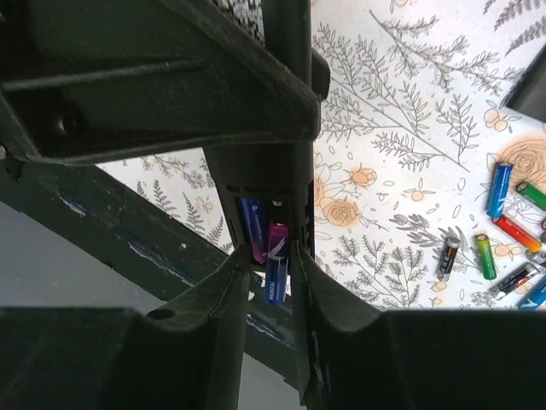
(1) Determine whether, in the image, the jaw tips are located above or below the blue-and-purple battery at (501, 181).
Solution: The jaw tips appear below the blue-and-purple battery at (501, 181) in the image.
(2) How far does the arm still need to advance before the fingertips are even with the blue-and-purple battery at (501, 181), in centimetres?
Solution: 9.3 centimetres more.
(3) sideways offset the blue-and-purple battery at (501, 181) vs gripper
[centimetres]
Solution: For the blue-and-purple battery at (501, 181): 16.9 centimetres to the right.
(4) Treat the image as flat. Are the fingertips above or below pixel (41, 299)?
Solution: In the image, the fingertips are above pixel (41, 299).
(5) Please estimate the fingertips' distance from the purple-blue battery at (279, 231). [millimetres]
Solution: Something like 14 millimetres.
